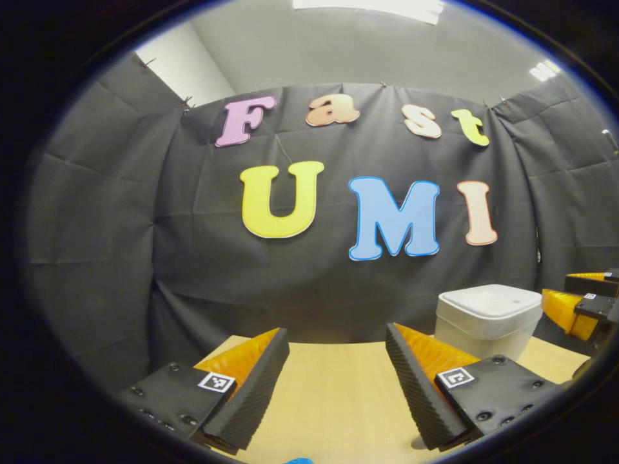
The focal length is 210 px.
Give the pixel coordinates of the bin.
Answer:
(485,321)

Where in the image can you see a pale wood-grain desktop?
(340, 393)

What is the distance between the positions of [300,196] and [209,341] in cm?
77.7

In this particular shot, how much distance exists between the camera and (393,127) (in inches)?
24.91

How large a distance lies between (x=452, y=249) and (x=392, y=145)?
461 millimetres

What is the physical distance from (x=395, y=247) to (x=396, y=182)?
9.60 inches

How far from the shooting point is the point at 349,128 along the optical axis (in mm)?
655

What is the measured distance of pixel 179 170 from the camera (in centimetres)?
77.6

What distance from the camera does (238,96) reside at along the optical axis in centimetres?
79.4

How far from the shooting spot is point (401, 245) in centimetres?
61.4

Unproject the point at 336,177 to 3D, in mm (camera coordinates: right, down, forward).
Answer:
(87, -205, 656)

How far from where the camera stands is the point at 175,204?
2.485ft

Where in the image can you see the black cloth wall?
[333, 277]

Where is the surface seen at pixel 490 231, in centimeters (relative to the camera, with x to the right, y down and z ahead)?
(60.7, -0.9, 50.3)

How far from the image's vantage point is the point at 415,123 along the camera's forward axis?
0.607 meters

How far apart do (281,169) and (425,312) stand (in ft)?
2.523

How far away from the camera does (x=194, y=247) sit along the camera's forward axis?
73.3 cm
